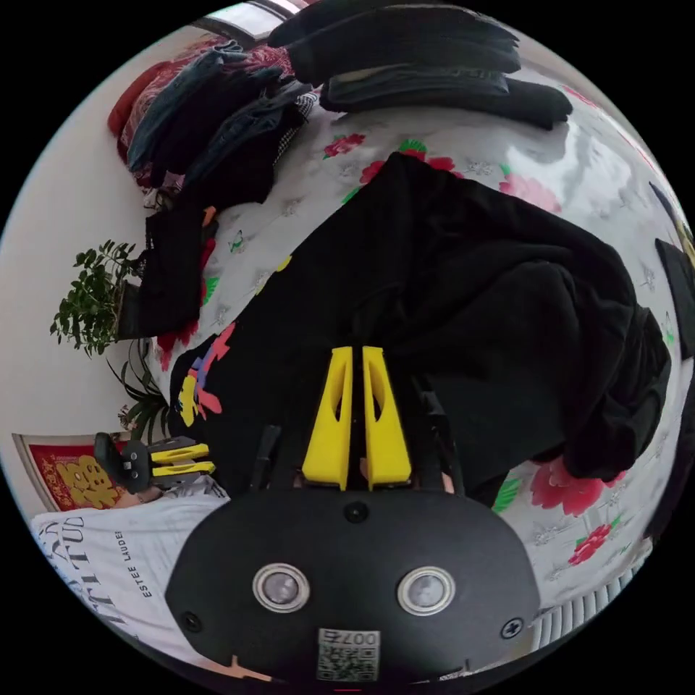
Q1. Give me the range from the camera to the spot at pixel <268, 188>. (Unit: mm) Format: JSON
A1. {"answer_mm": 366}

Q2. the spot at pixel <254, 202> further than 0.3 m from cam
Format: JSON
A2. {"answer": true}

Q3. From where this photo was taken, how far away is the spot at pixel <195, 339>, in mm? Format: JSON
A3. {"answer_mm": 446}

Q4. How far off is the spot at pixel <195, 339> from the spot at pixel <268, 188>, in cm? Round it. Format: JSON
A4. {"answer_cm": 42}

